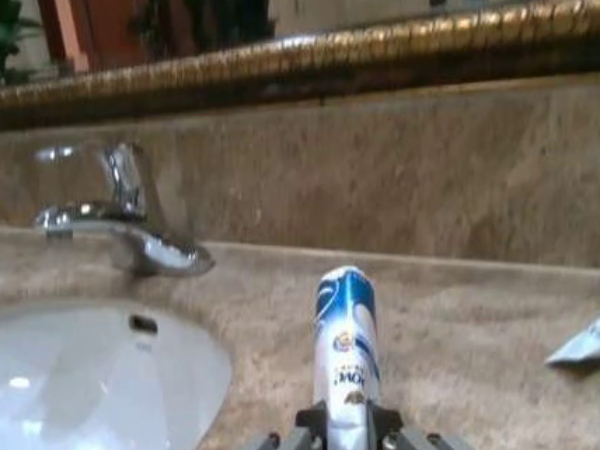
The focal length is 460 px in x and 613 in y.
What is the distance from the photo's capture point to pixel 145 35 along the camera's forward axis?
4.920 feet

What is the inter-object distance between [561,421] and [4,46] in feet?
3.95

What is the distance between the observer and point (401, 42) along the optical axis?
431mm

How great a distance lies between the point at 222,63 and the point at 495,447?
1.374 ft

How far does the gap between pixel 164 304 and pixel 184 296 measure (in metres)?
0.03

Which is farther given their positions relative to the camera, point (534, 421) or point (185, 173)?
point (185, 173)

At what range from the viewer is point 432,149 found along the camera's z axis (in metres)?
0.45

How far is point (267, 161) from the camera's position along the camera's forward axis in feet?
1.79

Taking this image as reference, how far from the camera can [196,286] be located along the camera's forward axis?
50.5 centimetres

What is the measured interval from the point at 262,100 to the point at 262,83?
17 millimetres

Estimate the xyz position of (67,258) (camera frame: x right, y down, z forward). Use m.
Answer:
(-0.321, 0.036, 0.645)

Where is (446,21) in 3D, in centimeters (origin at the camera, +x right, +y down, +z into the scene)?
(13.1, -13.5, 41.1)

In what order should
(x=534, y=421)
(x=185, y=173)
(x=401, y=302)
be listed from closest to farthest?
1. (x=534, y=421)
2. (x=401, y=302)
3. (x=185, y=173)

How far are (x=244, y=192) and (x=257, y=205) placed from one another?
0.02 meters

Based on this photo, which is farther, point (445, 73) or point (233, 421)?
point (445, 73)

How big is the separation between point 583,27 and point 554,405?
23.4cm

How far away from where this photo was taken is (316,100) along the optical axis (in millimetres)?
505

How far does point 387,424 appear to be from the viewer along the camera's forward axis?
0.19m

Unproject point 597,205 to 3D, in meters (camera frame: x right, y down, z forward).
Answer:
(0.262, -0.013, 0.388)

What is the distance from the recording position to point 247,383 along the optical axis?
33.6 centimetres

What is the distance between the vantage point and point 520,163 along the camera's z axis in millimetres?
413

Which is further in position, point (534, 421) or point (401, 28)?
point (401, 28)

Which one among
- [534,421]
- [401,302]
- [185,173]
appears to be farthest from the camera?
[185,173]
